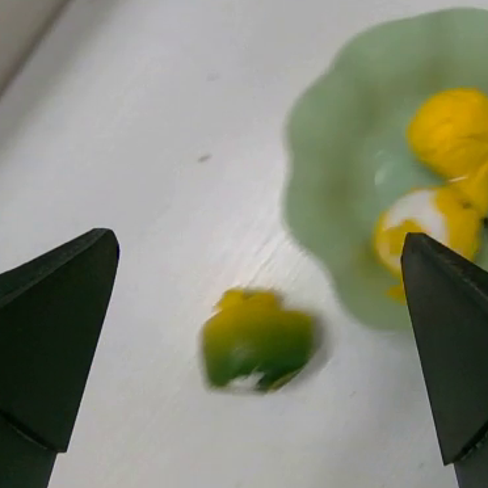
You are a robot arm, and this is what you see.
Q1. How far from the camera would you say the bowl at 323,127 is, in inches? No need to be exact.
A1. I'd say 15 in.

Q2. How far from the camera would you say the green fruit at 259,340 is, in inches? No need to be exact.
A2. I'd say 13 in.

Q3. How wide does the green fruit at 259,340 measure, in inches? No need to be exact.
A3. It measures about 3 in.

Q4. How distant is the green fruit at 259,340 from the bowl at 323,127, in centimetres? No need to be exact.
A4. Around 15 cm, point to point.

